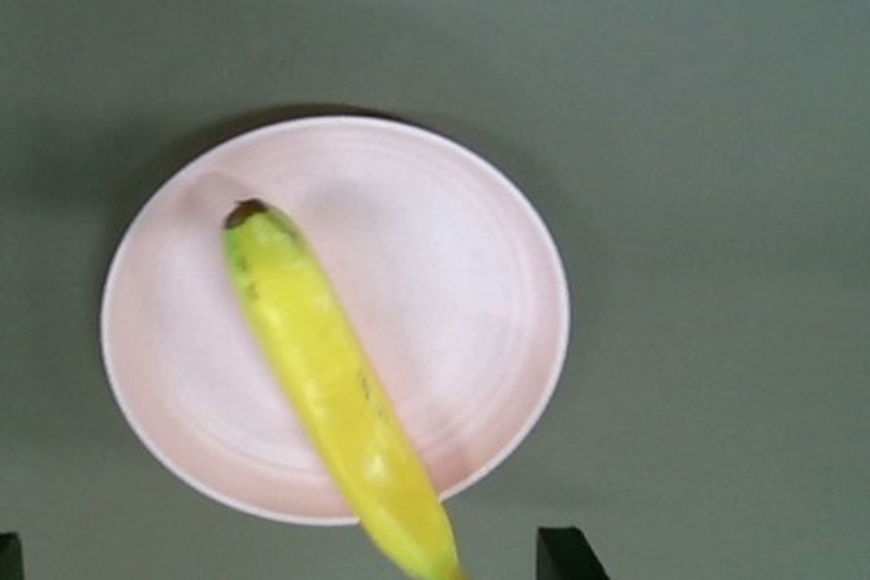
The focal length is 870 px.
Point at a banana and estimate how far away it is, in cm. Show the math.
Pixel: (333, 390)
Endpoints: (312, 446), (392, 405)
Size in the image = √((392 − 312)² + (446 − 405)²) = 90 px
Physical size ≈ 3.8 cm
Distance = focal length × physical size ÷ size in the image = 870 × 3.8 ÷ 90 = 36.7 cm
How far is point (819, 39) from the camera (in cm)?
34.8
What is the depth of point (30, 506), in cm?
42.3
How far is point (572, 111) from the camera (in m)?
0.356
